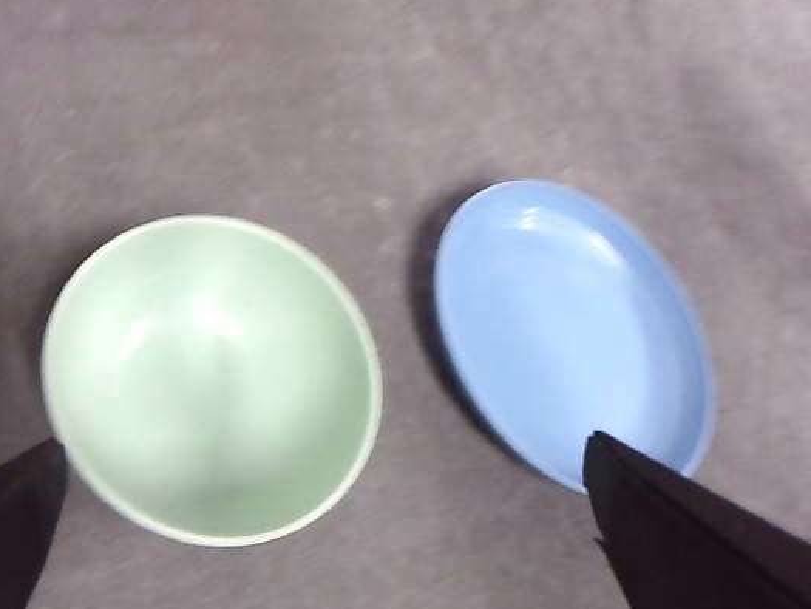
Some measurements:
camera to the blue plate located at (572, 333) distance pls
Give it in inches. Estimated at 17.3 in.
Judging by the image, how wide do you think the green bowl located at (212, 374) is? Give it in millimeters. Probably around 136 mm.
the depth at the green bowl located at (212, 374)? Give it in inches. The camera is 13.0 in from the green bowl located at (212, 374).
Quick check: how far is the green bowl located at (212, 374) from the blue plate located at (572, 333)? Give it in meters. 0.235 m
